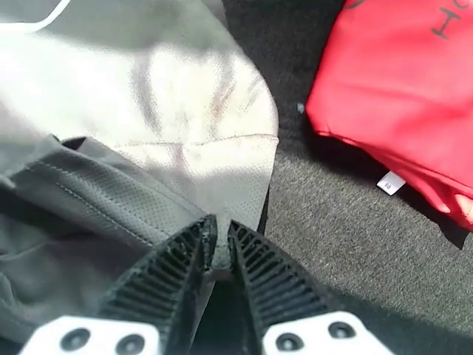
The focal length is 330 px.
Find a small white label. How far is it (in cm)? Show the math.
Location: (389, 183)
Opposite edges: (383, 176), (398, 190)
Apparent size = √((398 - 383)² + (190 - 176)²) = 21 px
True size ≈ 1.5 cm
Depth = focal length · true size / apparent size = 330 · 1.5 / 21 = 23.6 cm
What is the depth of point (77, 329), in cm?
7.4
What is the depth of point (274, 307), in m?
0.088
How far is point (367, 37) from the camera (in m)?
0.220
